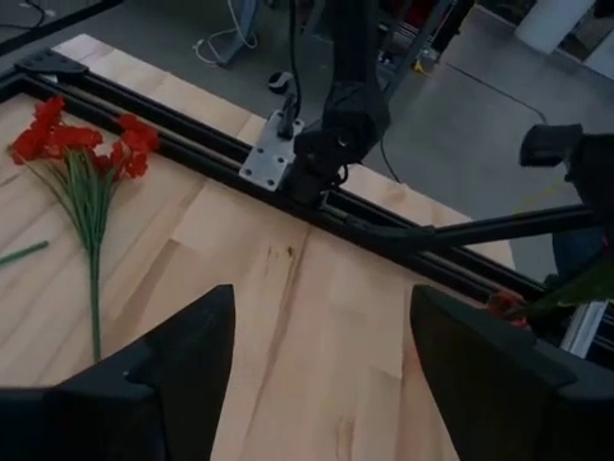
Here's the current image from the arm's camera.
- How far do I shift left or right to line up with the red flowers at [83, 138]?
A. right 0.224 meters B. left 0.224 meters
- B.
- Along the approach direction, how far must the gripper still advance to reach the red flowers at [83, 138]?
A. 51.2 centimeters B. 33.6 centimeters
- B.
